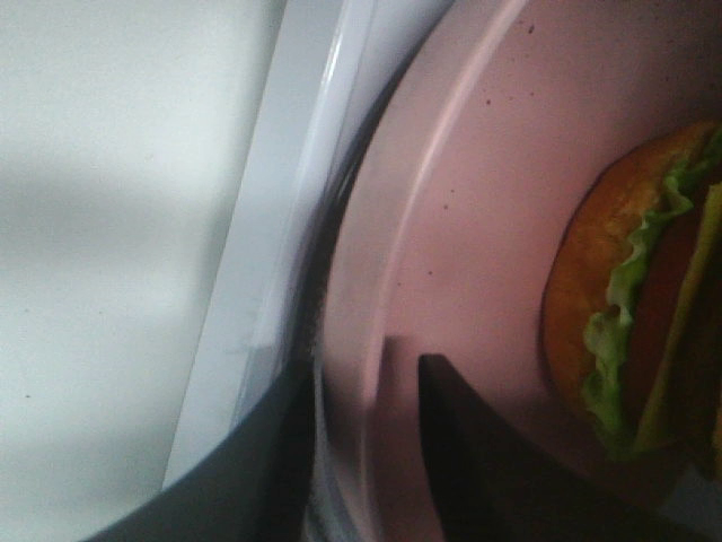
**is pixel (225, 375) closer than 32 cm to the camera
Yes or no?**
Yes

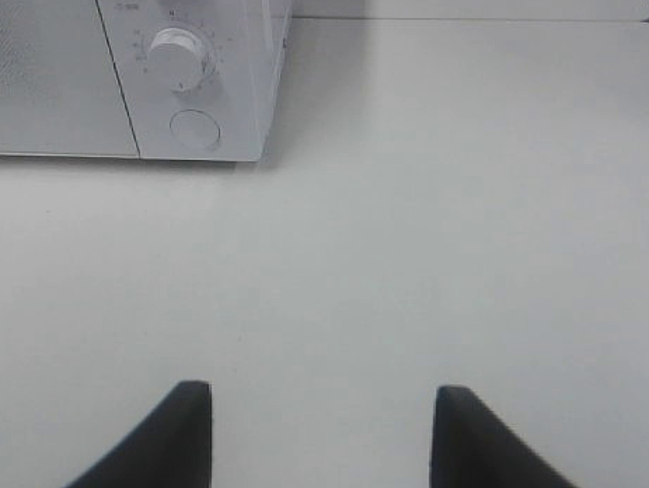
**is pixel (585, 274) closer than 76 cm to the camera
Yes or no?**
Yes

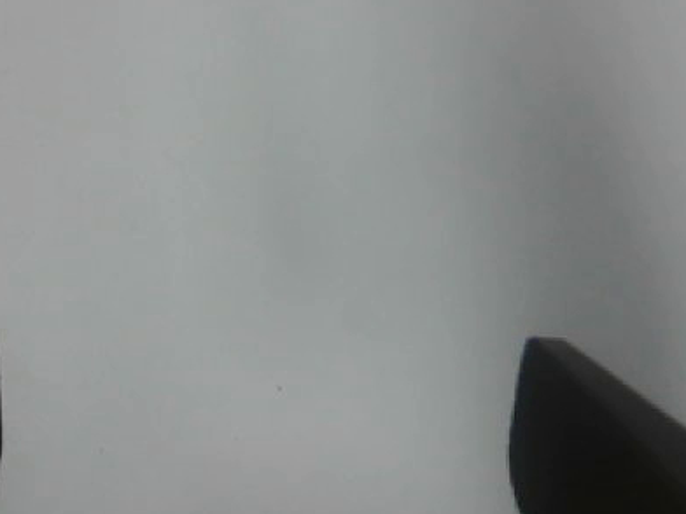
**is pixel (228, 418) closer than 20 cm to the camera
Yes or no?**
No

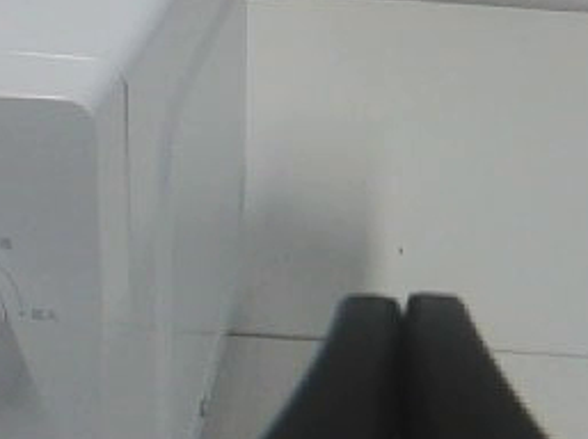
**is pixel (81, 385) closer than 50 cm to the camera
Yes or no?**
Yes

